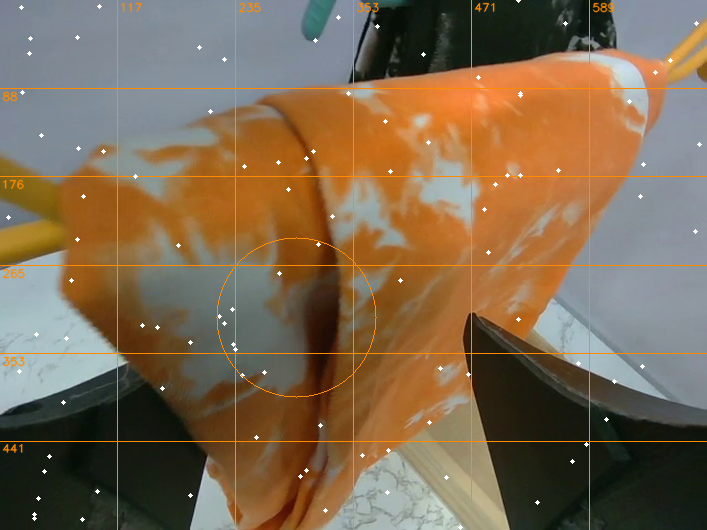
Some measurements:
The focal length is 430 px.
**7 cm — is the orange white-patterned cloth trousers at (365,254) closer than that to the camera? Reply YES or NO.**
NO

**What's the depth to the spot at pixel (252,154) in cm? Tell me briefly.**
I'd estimate 8 cm.

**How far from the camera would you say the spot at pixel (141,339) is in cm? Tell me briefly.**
Approximately 8 cm.

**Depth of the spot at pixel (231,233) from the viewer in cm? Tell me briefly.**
Somewhere near 8 cm.

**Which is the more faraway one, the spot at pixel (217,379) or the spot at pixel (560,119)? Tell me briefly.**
That's the spot at pixel (560,119).

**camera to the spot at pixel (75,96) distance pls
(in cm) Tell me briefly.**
Roughly 48 cm from the viewpoint.

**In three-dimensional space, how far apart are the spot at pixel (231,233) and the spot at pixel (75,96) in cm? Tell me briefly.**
About 53 cm apart.

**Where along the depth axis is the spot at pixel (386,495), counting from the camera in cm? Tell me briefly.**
Maybe 44 cm.

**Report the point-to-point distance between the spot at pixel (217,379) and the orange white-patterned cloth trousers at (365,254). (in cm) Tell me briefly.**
Around 4 cm.

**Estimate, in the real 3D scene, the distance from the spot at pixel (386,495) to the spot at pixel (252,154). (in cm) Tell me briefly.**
Estimated: 44 cm.

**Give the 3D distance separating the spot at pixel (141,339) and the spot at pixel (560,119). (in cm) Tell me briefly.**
Best guess: 14 cm.

